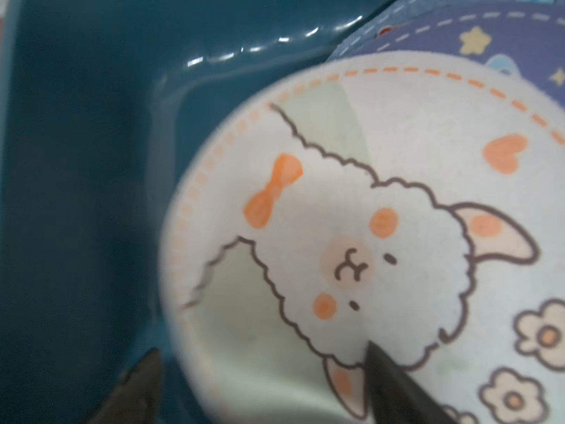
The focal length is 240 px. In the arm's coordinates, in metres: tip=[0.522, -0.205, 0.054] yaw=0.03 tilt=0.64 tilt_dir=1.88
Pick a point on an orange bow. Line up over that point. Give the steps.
Orange bow: pixel (287, 170)
Going straight down, the gripper lands at: (266, 351)
Offset right in the picture ≈ 0.010 m
Offset up in the picture ≈ 0.070 m
Picture right, in the arm's axes = (cos(yaw), sin(yaw)) = (cos(0.03), sin(0.03)) = (1.000, 0.030)
Picture up, in the arm's axes = (-sin(yaw), cos(yaw)) = (-0.030, 1.000)
Move = offset right × picture right + offset up × picture up = 0.010 × (1.000, 0.030) + 0.070 × (-0.030, 1.000) = (0.008, 0.070) m
Goal = tip + move = (0.522, -0.205) + (0.008, 0.070) = (0.530, -0.135) m
Distance to move = √(0.008² + 0.070²) = 0.070 m
Lined up before the move (within 0.02 m)? 0.070 ≥ 0.02, so no
